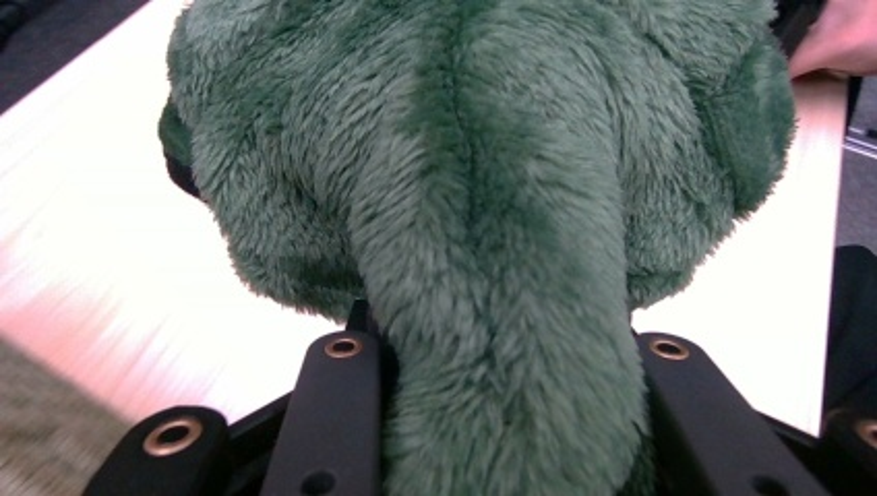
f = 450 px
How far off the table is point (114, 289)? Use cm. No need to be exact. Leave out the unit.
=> 0
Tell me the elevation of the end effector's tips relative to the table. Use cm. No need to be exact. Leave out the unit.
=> 16
